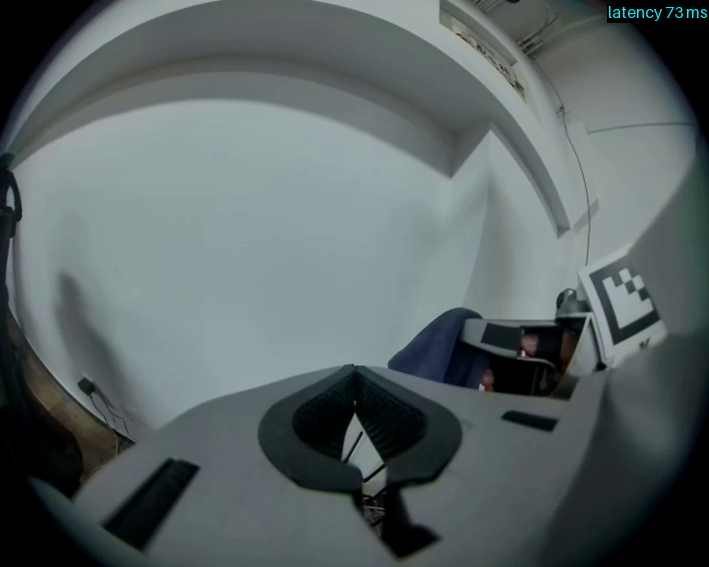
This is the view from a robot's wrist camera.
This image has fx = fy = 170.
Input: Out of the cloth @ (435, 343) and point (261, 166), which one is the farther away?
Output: point (261, 166)
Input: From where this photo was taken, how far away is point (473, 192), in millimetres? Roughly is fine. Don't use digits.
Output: two hundred eighty-seven millimetres
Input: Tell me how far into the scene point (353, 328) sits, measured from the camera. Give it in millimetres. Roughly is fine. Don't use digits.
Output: three hundred fifty-six millimetres
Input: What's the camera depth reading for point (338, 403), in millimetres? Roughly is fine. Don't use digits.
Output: eighty-four millimetres
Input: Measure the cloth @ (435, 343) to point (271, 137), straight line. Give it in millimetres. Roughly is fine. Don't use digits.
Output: four hundred eleven millimetres
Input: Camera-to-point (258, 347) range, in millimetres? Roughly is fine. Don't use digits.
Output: three hundred eight millimetres
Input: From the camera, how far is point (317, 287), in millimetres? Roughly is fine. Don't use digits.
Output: three hundred sixteen millimetres
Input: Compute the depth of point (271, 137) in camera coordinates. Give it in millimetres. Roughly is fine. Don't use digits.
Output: two hundred thirty-four millimetres
